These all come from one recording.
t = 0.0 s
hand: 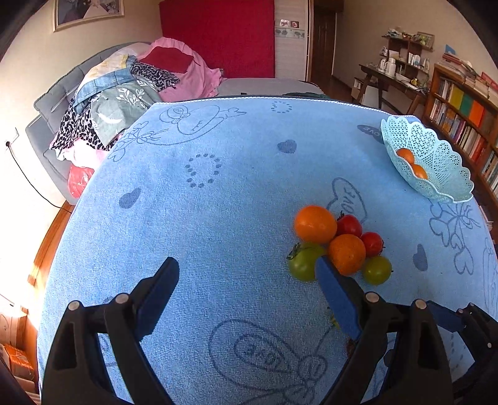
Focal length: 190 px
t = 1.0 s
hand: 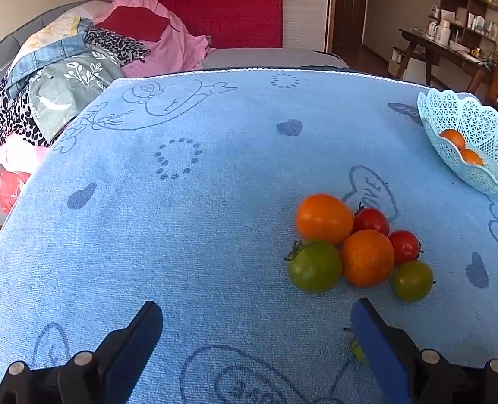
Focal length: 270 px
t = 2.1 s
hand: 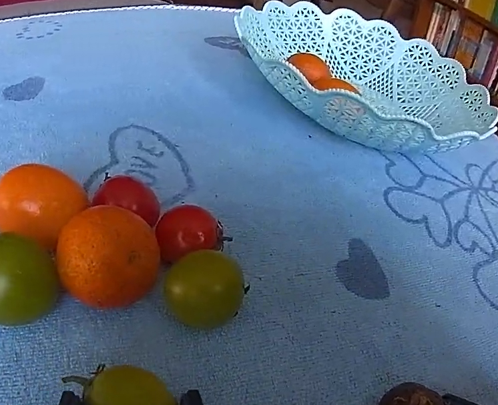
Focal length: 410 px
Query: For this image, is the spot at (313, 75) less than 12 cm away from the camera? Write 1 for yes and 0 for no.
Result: 0
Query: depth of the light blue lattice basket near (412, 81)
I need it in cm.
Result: Around 37.0 cm.
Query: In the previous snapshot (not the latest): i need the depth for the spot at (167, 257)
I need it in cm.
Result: Around 18.4 cm.
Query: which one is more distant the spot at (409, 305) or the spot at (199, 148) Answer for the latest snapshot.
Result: The spot at (199, 148).
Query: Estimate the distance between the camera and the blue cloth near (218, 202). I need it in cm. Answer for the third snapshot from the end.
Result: Around 21.5 cm.
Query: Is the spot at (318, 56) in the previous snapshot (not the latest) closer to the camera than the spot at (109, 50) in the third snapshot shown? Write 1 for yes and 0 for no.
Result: 0
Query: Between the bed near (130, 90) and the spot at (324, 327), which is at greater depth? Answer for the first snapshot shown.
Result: The bed near (130, 90).
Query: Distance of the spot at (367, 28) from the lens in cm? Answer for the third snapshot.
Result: Around 38.5 cm.
